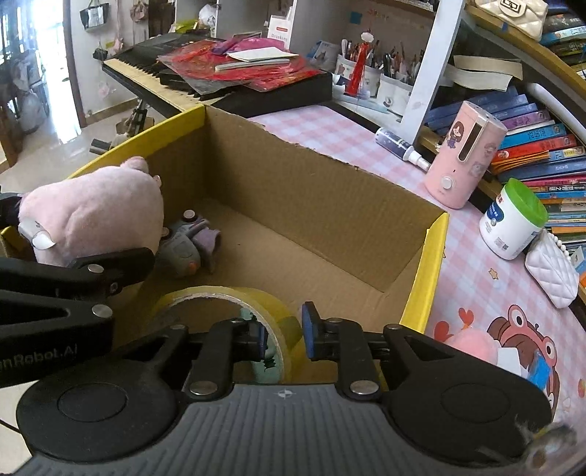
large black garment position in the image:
no large black garment in this image
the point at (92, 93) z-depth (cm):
169.8
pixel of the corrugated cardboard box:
(311, 190)
